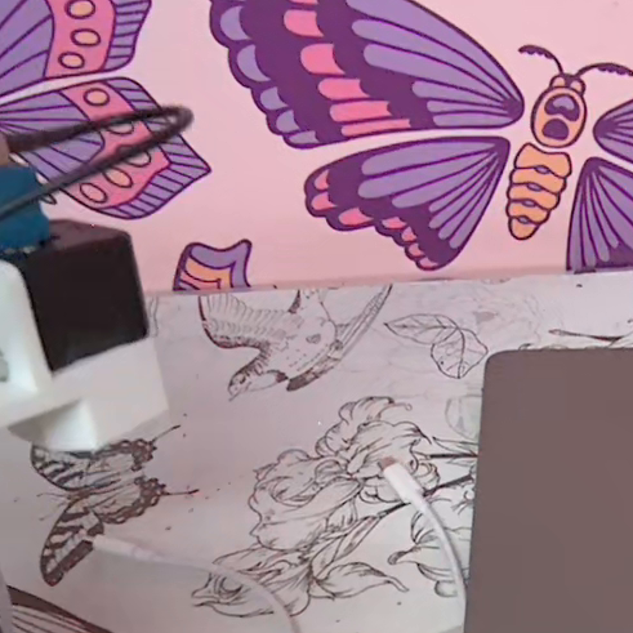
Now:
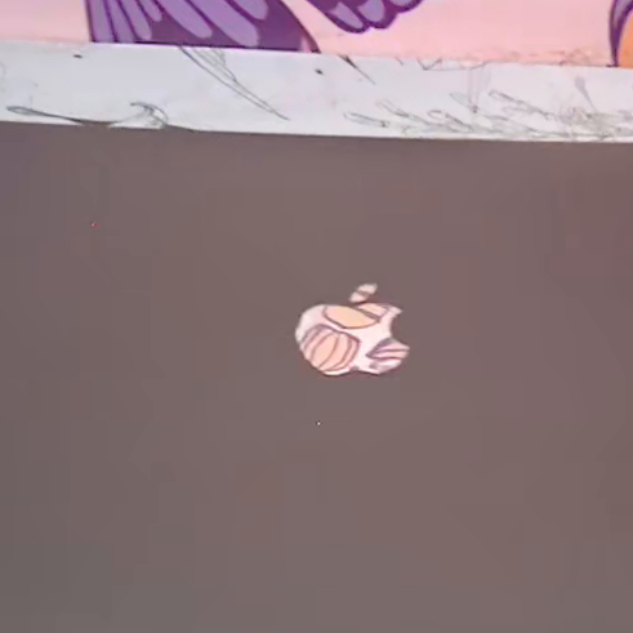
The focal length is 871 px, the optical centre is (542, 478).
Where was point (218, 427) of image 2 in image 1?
out of view
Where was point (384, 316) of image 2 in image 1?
out of view
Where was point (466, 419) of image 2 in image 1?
out of view
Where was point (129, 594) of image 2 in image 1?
out of view
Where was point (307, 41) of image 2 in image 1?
out of view
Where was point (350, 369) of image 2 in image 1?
out of view
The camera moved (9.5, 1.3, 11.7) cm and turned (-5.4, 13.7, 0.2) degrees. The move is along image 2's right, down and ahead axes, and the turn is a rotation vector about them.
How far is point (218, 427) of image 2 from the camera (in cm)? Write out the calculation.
In image 1: out of view, so can't triangulate
Depth by eye ≈ 21.9 cm
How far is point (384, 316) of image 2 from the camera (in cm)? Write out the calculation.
In image 1: out of view, so can't triangulate
Depth by eye ≈ 25.4 cm
